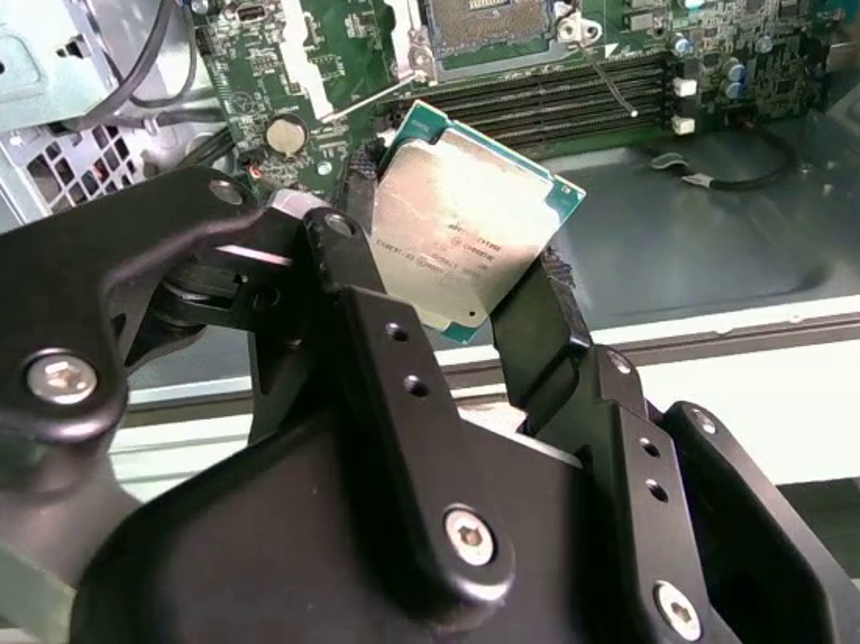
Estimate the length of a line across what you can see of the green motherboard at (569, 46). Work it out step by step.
Real span ~ 29.2 cm
Endpoints: (200, 46), (826, 46)
Span in the image = 826 - 200 = 626 px
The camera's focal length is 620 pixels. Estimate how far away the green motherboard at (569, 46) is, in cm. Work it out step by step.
Depth = focal length * real span / span in the image = 620 * 29.2 / 626 = 28.9 cm
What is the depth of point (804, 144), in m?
0.29
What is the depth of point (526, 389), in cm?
13.6
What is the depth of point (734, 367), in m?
0.22
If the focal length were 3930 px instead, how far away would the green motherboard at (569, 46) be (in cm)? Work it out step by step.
Depth = focal length * real span / span in the image = 3930 * 29.2 / 626 = 183.3 cm
